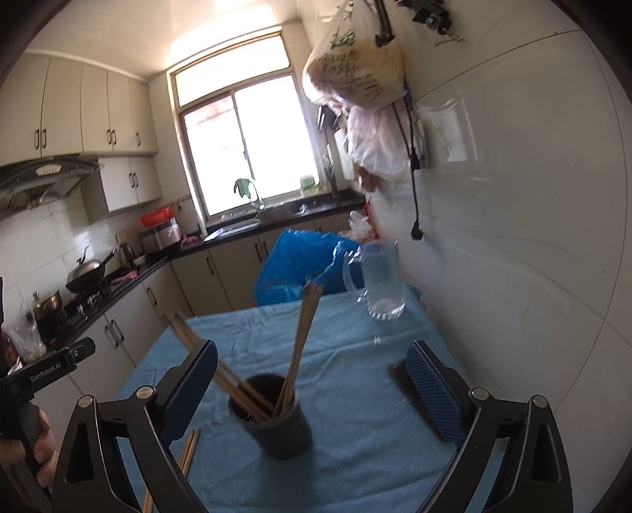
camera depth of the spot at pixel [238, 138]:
6.1 ft.
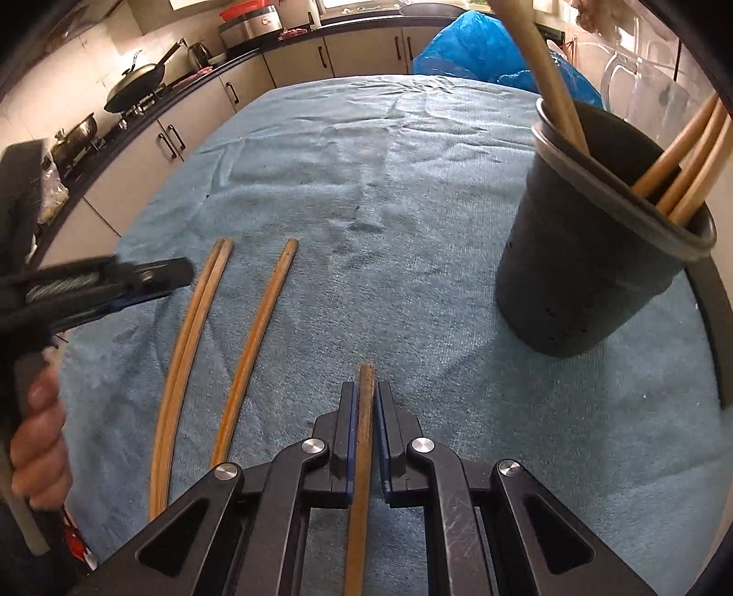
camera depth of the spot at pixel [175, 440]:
0.4 ft.
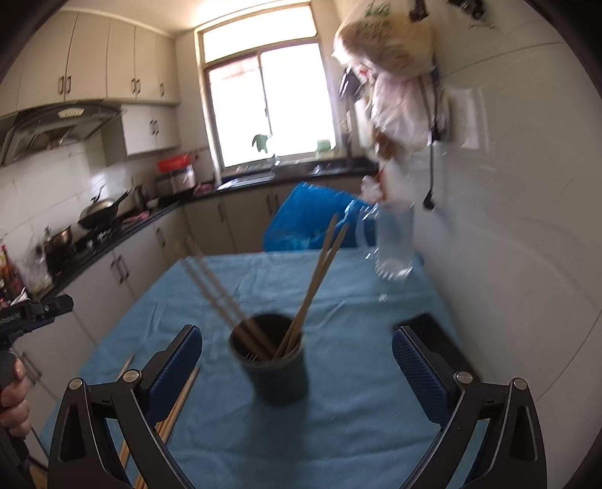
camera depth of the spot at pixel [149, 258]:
4.1 ft.
